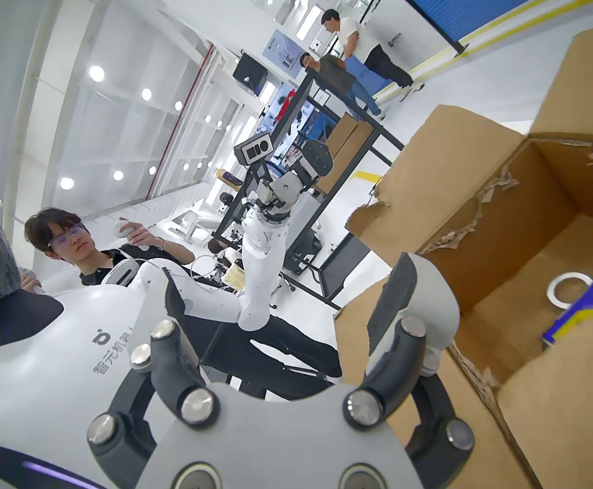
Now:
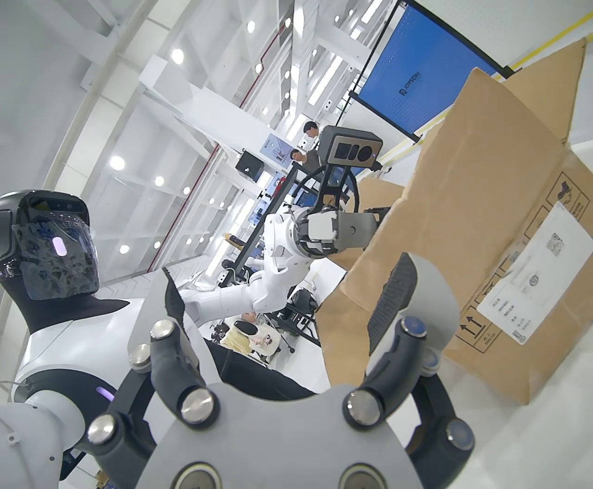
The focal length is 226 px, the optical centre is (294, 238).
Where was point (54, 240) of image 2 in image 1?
out of view
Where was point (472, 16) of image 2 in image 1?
out of view
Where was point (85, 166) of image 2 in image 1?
[59, 78]
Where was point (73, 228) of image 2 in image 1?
out of view
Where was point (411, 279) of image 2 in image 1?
on the gripper
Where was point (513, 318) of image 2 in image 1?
out of view
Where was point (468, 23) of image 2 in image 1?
out of view
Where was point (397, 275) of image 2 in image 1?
on the gripper
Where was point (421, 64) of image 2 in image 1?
out of view
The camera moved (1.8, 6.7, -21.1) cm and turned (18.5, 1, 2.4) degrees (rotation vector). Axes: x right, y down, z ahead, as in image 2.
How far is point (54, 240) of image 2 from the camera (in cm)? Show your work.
Match in image 1: out of view, so can't triangulate
Estimated depth ≈ 38.1 cm
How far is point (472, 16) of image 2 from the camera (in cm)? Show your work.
Match in image 1: out of view, so can't triangulate
Estimated depth ≈ 150.0 cm
